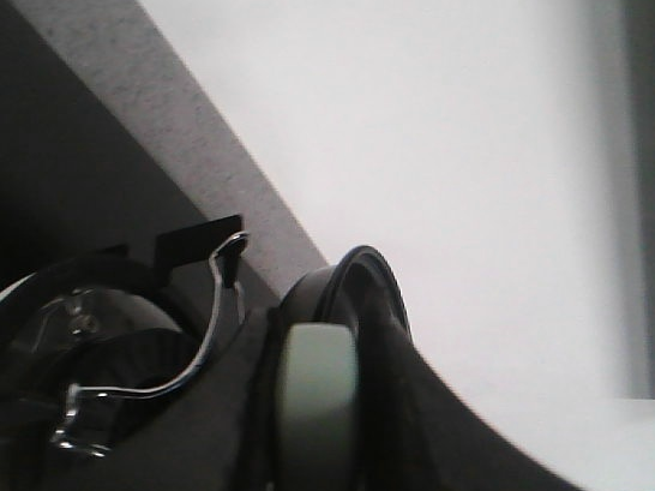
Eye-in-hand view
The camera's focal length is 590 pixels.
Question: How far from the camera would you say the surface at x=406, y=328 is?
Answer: 22.0 cm

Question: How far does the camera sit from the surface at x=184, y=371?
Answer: 22.8 cm

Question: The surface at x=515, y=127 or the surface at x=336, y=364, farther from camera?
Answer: the surface at x=515, y=127

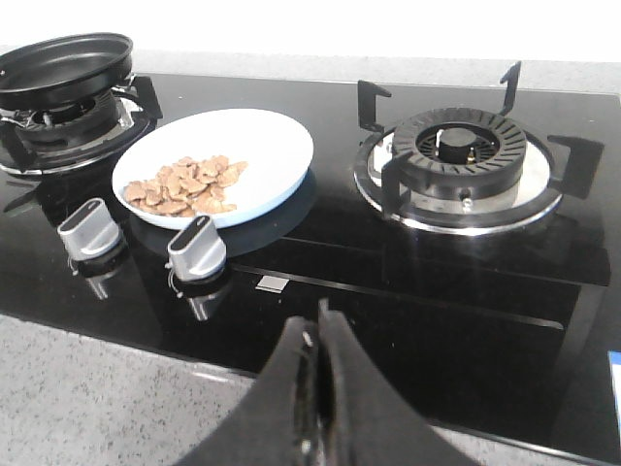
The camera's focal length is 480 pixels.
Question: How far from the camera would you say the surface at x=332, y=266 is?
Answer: 35.4 cm

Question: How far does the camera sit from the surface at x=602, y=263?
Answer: 33.1 cm

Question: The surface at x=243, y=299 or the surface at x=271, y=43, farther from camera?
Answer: the surface at x=271, y=43

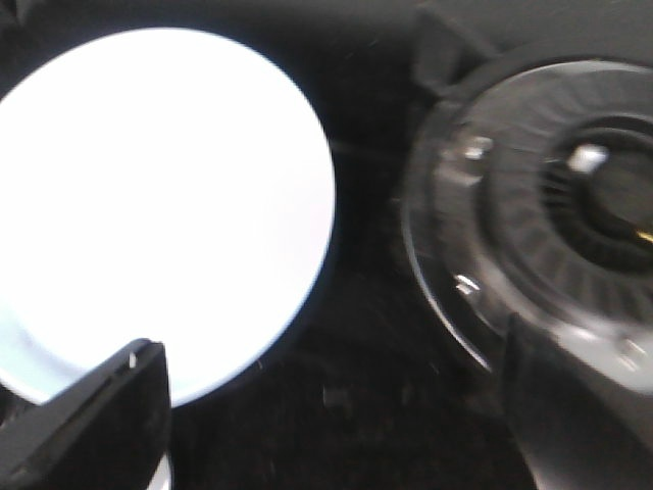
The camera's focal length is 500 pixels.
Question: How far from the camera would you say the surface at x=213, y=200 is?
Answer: 24.7 cm

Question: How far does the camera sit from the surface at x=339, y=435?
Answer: 21.6 cm

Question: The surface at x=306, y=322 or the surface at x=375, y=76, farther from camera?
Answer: the surface at x=375, y=76

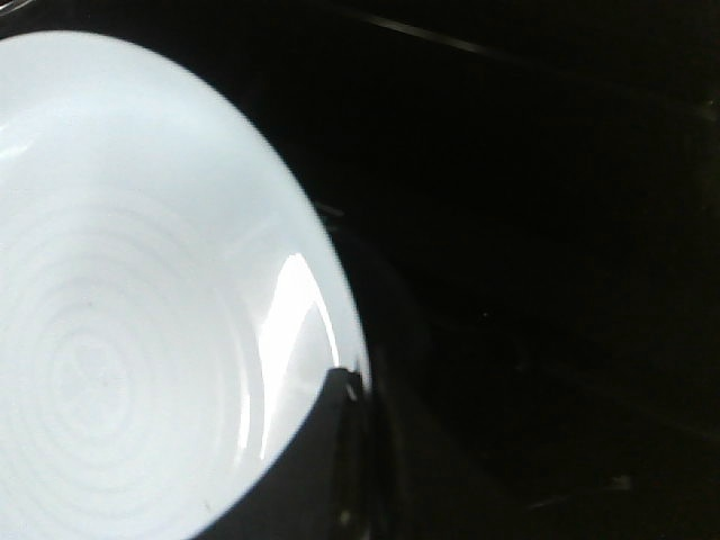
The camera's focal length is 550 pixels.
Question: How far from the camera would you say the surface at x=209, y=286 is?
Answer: 13.0 cm

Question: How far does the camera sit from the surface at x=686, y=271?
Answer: 18.1 cm

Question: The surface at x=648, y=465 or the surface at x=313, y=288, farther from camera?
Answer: the surface at x=648, y=465

